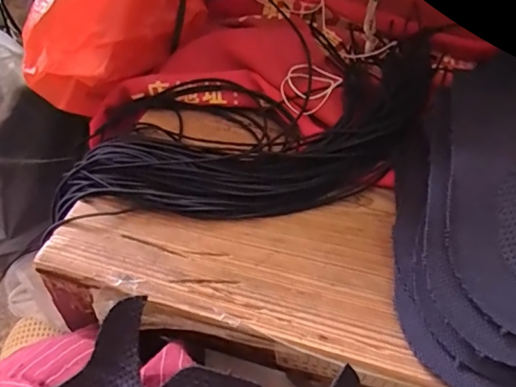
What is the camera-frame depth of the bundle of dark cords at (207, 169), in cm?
42.5
